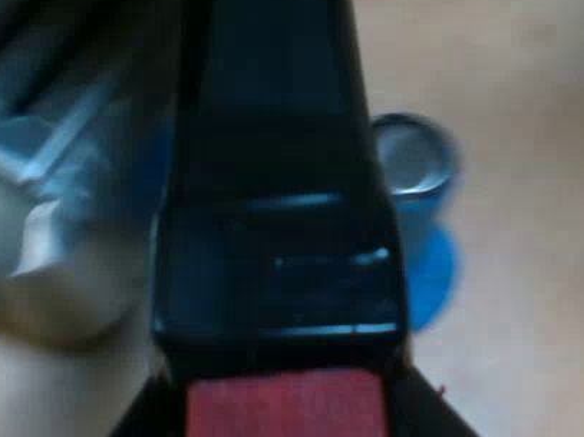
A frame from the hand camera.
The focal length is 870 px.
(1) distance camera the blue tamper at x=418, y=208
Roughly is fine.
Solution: 0.20 meters
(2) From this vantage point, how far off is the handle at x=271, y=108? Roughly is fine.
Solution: 0.10 meters
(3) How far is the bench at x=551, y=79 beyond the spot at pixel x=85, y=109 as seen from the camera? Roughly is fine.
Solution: 0.08 meters
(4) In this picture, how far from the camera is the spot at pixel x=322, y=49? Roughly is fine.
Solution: 0.10 meters
